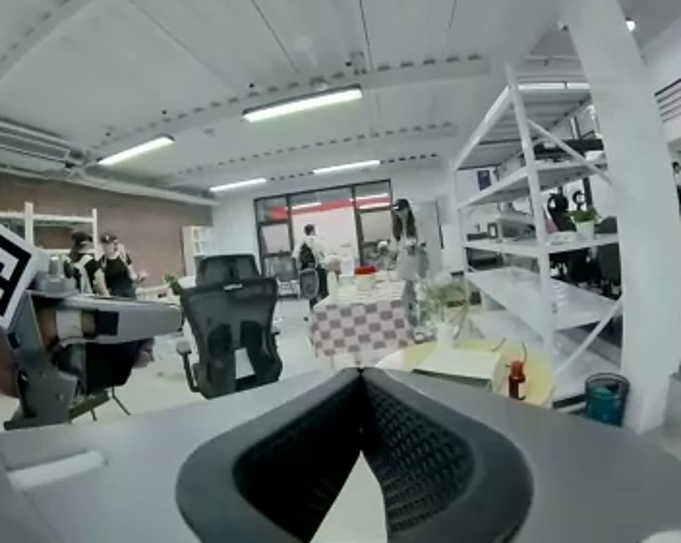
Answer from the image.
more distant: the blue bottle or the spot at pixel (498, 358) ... no blue bottle visible
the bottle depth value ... 0.67 metres
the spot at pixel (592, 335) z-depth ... 1.24 metres
